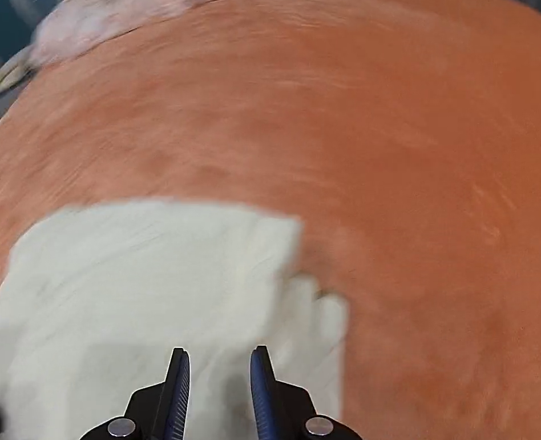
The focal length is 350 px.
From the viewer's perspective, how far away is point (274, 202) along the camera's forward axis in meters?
0.318

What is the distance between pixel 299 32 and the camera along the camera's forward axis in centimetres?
65.5

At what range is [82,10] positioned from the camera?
1107 mm

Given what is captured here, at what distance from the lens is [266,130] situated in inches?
16.05

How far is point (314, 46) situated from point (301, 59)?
0.069 meters

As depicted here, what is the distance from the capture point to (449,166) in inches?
12.27

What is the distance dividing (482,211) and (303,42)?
480mm

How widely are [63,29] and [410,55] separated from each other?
132.3 centimetres

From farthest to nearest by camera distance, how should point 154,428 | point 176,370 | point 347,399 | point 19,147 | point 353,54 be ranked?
1. point 19,147
2. point 353,54
3. point 347,399
4. point 176,370
5. point 154,428

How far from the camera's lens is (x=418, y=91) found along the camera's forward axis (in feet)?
1.379

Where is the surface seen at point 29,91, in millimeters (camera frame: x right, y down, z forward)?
(-809, -489, 973)

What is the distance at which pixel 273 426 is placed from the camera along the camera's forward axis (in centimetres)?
7.5

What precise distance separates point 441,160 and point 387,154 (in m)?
0.055

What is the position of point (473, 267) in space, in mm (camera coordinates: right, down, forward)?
(154, 29, 233)

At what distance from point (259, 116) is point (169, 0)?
1002 millimetres

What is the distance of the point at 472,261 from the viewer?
0.777 ft

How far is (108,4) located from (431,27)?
115.7 cm

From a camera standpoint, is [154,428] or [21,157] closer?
[154,428]

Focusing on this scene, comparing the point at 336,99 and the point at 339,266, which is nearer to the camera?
the point at 339,266

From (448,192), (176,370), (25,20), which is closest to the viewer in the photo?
(176,370)

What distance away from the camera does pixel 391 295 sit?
0.232 metres

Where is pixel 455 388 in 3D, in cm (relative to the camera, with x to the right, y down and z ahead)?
(11.7, 9.7, 17.8)

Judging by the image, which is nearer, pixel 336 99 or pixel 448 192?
pixel 448 192
